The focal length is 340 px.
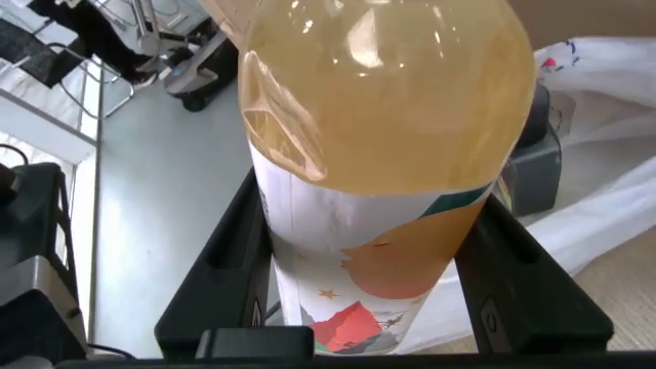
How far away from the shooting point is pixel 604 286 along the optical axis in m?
0.260

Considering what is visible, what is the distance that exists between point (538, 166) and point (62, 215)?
0.569 m

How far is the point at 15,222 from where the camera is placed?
426mm

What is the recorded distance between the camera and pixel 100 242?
1722mm

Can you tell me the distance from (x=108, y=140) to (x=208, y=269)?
2631 mm

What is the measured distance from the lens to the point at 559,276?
0.247ft

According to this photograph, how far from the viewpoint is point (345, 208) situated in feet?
0.238

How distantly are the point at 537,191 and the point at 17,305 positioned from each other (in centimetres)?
50.8

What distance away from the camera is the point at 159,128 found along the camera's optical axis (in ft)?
6.716

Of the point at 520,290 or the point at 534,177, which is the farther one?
the point at 534,177

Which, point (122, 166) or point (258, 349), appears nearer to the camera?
point (258, 349)

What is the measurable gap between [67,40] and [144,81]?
0.481m

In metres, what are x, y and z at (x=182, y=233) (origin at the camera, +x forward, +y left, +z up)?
(1.506, 0.651, -0.231)

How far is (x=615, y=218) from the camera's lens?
0.209 metres

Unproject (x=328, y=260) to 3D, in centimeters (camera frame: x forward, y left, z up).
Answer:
(8.8, 0.0, -2.1)

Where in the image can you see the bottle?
(379, 154)

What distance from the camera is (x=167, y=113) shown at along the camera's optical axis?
2.101 metres

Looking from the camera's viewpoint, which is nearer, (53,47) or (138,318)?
(138,318)
